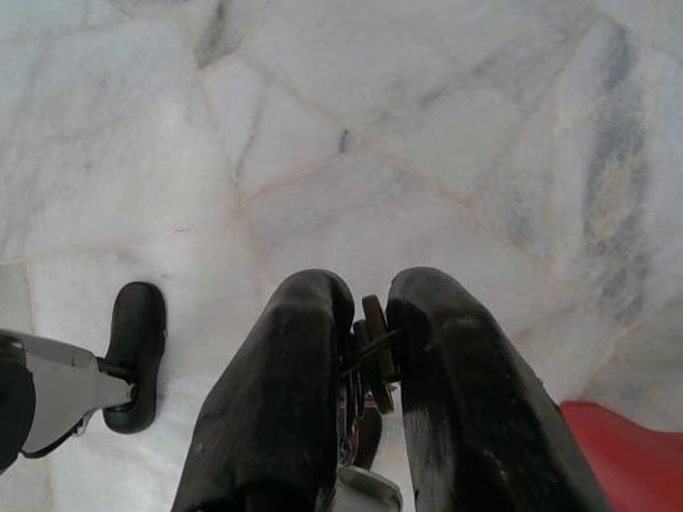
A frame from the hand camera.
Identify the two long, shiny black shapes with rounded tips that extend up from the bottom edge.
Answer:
The gripper's fingers
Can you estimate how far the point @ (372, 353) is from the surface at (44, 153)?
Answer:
It's about 0.77 m.
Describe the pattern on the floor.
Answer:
The floor is made of irregular pale stone slabs with grey, marble-like veins.
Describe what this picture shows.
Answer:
Two black gripper fingers reach over a pale stone floor, with a small roundish item between them, a black rounded part on a grey arm at the left and something red at the lower right.
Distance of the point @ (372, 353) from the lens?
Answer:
Around 0.08 m.
